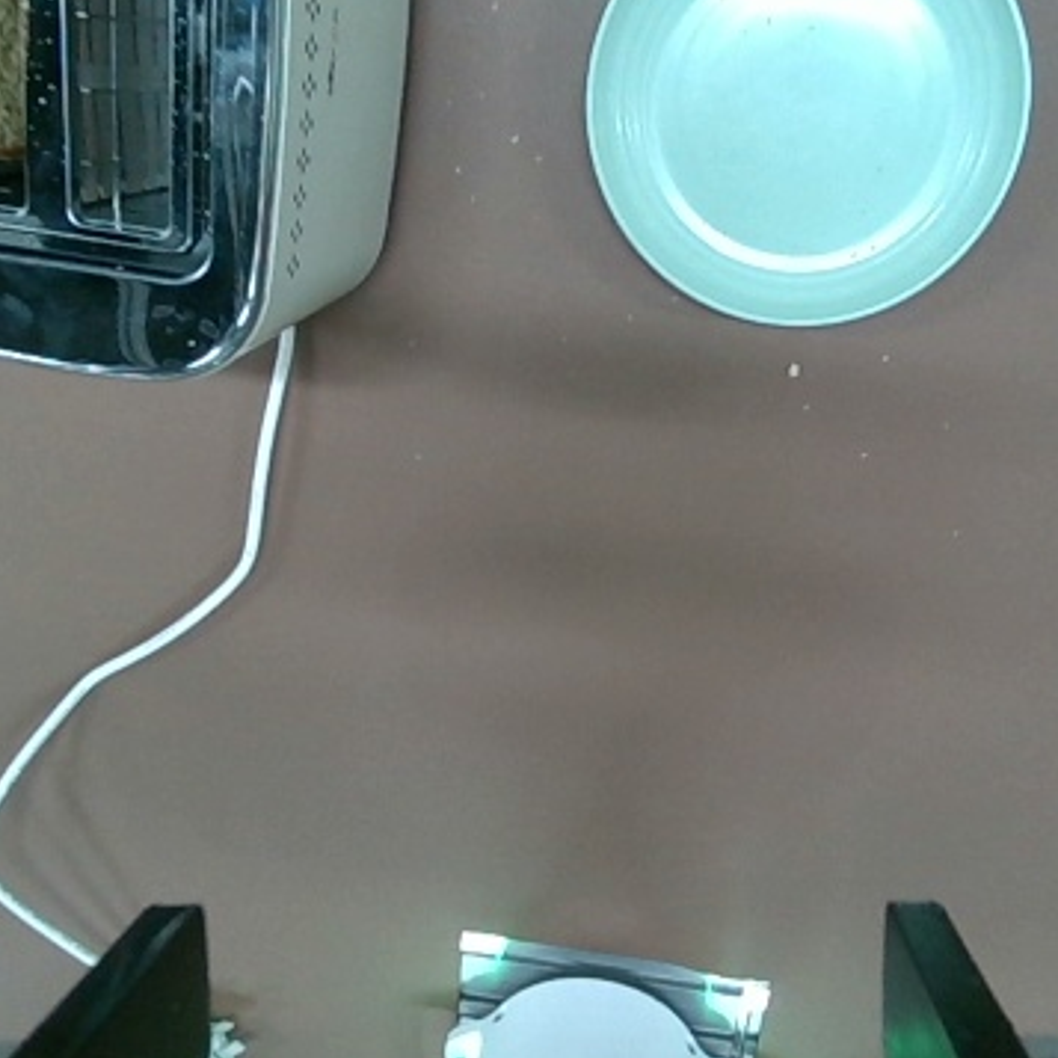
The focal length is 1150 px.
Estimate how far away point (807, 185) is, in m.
0.543
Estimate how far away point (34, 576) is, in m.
0.659
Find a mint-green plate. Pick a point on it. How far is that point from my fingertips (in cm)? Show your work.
Where the fingertips would meet: pixel (551, 926), depth ≈ 16.4 cm
Mint-green plate: pixel (807, 78), depth ≈ 52.8 cm
Ahead = object depth - fingertip depth = 52.8 - 16.4 = 36.4 cm
Right of the fingertips ≈ 9.5 cm
Down from the fingertips ≈ -25.3 cm
Total distance = √(ahead² + right² + down²) = √(36.4² + 9.5² + (-25.3)²) = 45.3 cm
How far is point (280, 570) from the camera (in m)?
0.644
